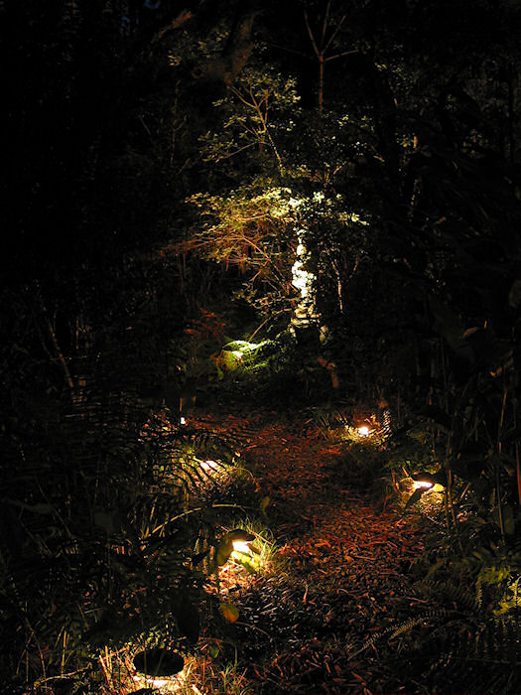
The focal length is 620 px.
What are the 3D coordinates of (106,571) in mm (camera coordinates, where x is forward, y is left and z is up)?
(2082, 515, -749)

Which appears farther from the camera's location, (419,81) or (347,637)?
(419,81)

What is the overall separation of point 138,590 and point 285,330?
450 cm

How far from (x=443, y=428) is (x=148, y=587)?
4.83ft

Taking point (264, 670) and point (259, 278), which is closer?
point (264, 670)

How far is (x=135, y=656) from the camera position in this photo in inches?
77.5

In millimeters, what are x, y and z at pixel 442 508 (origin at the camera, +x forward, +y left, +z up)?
(3100, -905, -804)

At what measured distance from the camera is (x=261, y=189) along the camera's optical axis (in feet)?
18.0

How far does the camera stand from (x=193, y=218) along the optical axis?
18.7 feet

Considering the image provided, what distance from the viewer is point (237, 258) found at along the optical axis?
6.41 meters

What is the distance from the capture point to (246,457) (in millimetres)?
4219

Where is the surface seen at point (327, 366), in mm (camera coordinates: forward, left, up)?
(5082, -552, -158)

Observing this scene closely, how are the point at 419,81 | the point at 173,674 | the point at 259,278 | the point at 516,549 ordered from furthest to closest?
the point at 259,278 > the point at 419,81 > the point at 516,549 > the point at 173,674

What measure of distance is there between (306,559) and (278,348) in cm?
349

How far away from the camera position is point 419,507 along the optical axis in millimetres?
3201

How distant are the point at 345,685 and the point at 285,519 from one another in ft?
4.27

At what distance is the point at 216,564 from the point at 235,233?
4.14 metres

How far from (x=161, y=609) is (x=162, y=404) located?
5.30 ft

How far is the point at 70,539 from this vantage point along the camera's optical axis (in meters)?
2.06

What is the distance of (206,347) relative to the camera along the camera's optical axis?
20.3ft

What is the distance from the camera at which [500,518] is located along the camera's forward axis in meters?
2.33

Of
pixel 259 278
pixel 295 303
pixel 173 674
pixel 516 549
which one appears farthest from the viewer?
pixel 259 278
